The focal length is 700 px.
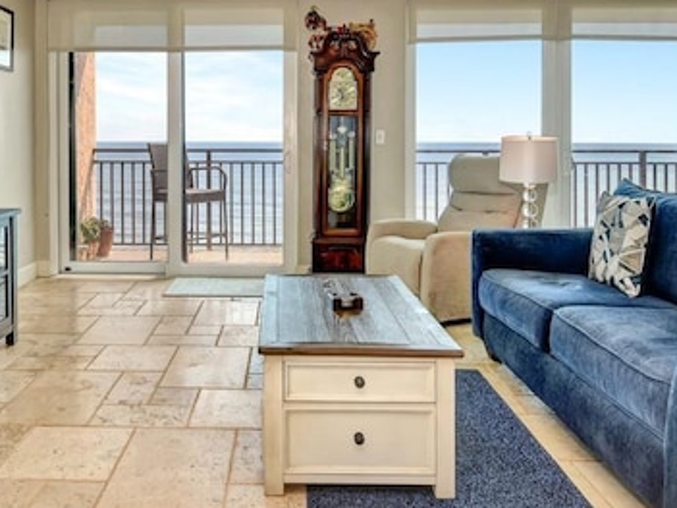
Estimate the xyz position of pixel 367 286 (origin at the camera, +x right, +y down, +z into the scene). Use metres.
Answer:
(0.12, 0.14, 3.05)

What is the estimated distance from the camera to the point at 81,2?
211 inches

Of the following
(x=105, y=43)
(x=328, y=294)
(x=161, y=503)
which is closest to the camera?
(x=161, y=503)

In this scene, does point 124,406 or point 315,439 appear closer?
point 315,439

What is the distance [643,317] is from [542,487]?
2.25 ft

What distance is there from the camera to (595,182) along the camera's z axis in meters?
6.73

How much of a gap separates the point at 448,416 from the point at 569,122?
4219 millimetres

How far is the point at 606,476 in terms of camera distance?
239 cm

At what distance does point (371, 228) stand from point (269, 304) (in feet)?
7.82

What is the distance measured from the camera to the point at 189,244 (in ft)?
20.3

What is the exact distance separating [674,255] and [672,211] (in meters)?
0.21

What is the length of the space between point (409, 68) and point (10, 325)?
3610 mm

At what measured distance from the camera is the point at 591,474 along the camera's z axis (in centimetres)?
239

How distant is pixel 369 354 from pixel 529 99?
4253 mm

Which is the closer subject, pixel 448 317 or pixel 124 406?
pixel 124 406

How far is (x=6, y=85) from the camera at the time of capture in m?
4.91

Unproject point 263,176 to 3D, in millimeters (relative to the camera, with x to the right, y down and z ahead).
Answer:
(-712, -726, 6529)

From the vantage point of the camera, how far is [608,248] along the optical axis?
323cm

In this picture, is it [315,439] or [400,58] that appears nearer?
[315,439]

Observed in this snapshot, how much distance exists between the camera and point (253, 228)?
6.61 m

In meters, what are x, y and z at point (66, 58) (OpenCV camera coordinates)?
(-2.23, -1.60, 5.50)

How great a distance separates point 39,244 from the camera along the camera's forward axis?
18.2 feet

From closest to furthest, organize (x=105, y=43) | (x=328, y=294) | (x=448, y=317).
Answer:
(x=328, y=294) → (x=448, y=317) → (x=105, y=43)
